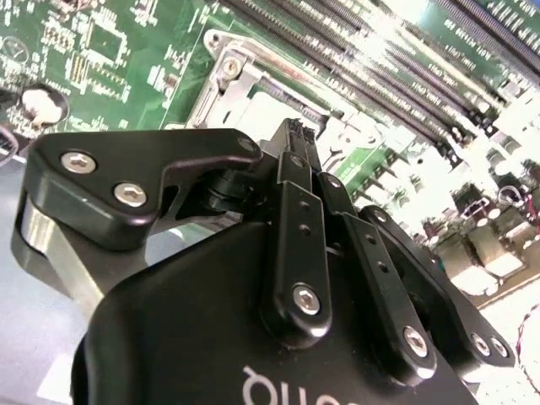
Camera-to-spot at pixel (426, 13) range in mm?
144 mm
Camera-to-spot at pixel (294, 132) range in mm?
155 mm
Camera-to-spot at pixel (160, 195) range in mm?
80 mm
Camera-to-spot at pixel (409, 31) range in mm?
148 mm
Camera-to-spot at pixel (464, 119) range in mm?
167 mm
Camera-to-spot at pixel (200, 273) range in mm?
71 mm
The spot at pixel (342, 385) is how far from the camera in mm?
64 mm
